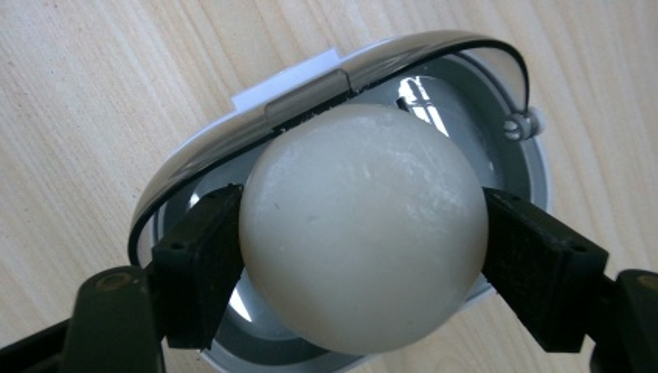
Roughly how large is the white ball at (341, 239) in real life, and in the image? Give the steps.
True span ≈ 5.9 cm
Endpoints: (255, 283), (473, 174)
Span in pixels = √((473 - 255)² + (283 - 174)²) = 244 px
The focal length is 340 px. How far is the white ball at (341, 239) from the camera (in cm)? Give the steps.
Depth = focal length × true span / span in pixels = 340 × 5.9 / 244 = 8.2 cm
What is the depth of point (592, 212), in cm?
16.8
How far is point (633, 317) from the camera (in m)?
0.055
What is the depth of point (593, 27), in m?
0.153
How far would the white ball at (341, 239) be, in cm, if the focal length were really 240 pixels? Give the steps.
Depth = focal length × true span / span in pixels = 240 × 5.9 / 244 = 5.8 cm
